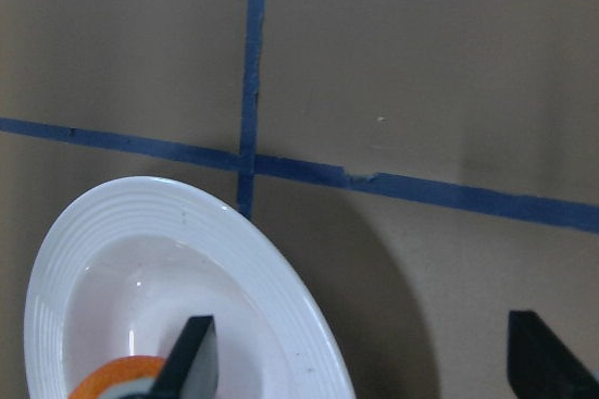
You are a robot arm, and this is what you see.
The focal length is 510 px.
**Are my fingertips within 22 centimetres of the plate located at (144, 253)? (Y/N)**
Y

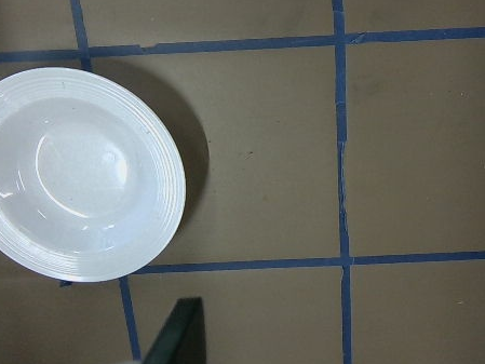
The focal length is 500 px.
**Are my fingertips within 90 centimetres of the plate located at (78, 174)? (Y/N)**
Y

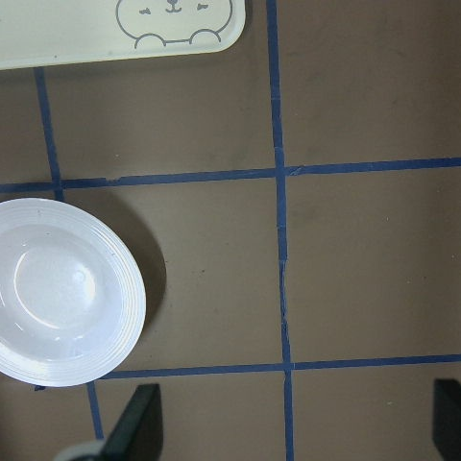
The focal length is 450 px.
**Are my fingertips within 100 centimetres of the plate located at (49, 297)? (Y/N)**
Y

